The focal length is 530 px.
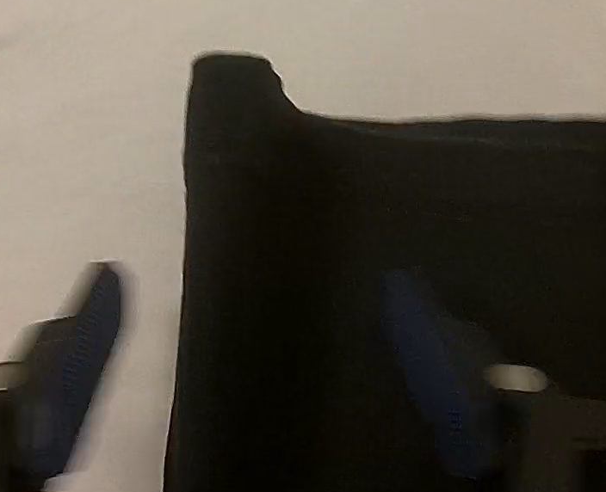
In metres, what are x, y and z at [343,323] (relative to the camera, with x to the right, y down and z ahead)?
(0.010, 0.019, 0.131)

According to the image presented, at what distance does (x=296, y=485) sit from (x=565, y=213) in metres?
0.093

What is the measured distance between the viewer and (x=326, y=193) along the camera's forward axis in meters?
0.136

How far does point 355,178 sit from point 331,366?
0.047 meters

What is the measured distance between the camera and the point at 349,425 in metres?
0.126

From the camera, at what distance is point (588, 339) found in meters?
0.115

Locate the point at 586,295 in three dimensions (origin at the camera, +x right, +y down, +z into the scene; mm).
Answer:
(68, 14, 118)

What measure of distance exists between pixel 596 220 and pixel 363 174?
0.201ft

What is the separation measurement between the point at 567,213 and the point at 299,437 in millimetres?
85

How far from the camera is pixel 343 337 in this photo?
130mm

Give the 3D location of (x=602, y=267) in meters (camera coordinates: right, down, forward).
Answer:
(0.073, 0.008, 0.118)

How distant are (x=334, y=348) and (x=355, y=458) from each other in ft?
0.092

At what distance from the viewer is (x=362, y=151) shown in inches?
5.36

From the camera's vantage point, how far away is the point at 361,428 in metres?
0.125

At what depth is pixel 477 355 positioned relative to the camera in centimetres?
9.1

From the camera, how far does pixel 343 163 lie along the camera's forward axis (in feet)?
0.448

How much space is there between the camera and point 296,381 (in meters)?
0.129

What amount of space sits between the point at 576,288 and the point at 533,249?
1.5cm
